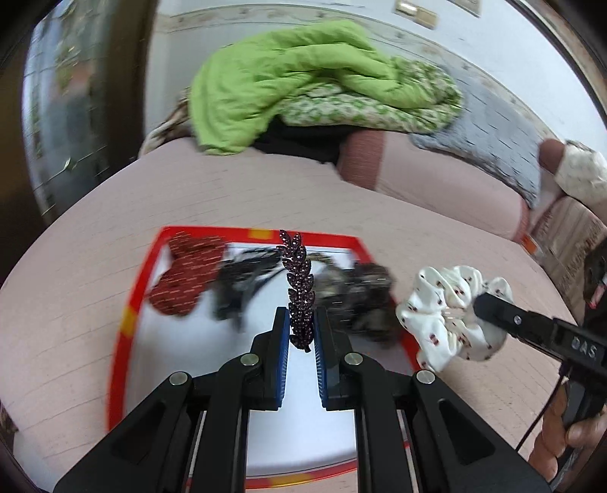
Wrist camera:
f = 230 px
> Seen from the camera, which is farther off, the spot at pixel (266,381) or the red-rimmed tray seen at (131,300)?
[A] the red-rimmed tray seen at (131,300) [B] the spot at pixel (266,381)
[A]
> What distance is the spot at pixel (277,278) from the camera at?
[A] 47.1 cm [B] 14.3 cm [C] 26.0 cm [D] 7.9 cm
[C]
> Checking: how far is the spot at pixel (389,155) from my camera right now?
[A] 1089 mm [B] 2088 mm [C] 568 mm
[C]
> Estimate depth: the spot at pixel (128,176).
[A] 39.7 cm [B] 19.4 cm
[A]
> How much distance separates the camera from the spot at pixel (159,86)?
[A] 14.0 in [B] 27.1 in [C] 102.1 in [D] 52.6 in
[B]
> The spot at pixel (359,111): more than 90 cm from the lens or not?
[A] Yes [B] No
[B]
